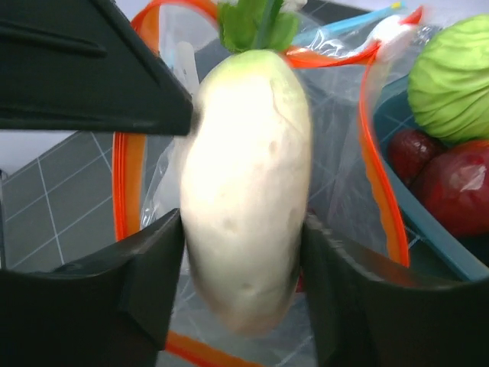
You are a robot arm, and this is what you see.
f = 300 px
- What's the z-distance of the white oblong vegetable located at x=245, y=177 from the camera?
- About 4.1 inches from the camera.
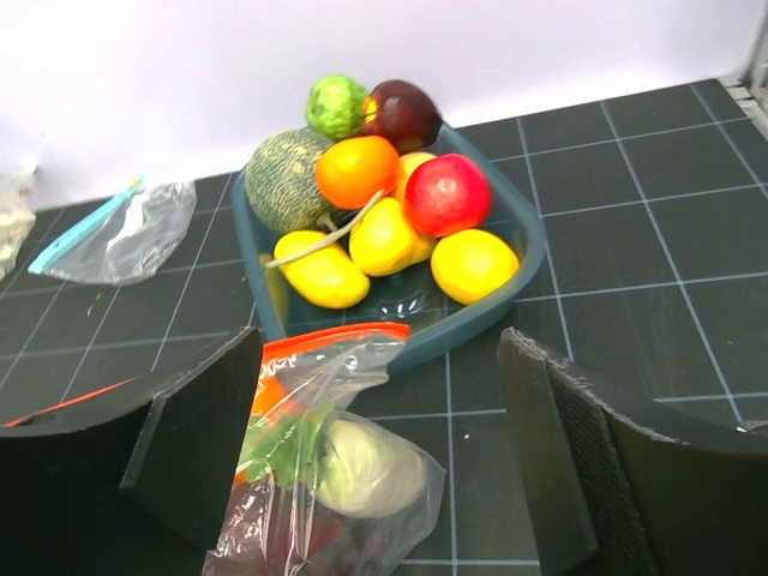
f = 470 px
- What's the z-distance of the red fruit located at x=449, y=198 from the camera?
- About 16.1 inches from the camera.
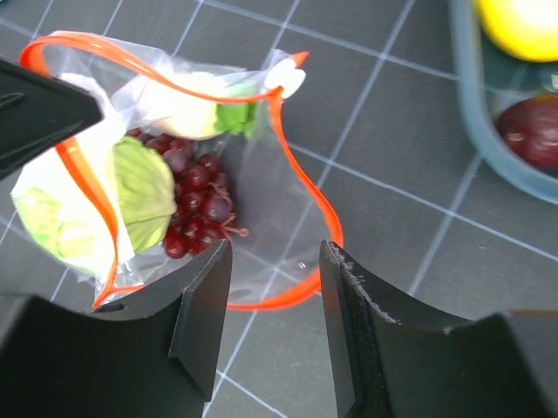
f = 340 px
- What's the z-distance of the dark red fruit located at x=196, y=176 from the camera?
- About 11.5 inches from the camera.
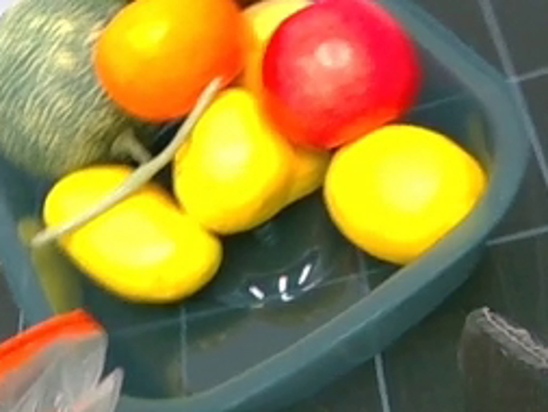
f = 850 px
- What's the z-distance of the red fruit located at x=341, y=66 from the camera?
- About 15.9 inches from the camera.
